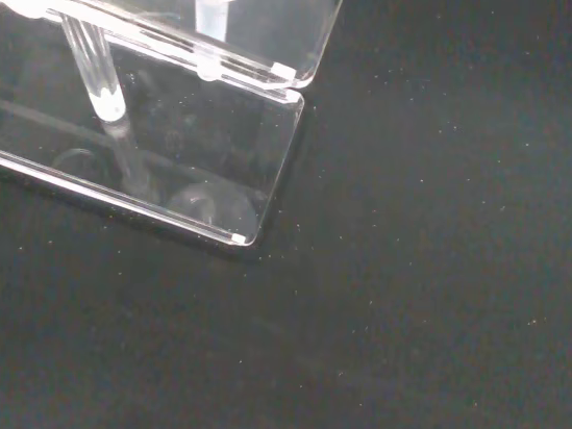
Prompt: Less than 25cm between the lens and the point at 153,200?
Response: No.

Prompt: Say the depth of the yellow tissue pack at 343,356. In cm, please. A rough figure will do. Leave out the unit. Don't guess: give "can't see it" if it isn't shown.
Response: can't see it

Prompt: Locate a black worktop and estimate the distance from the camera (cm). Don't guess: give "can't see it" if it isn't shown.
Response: 447,279, 35cm

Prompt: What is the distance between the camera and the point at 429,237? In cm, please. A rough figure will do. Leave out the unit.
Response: 36

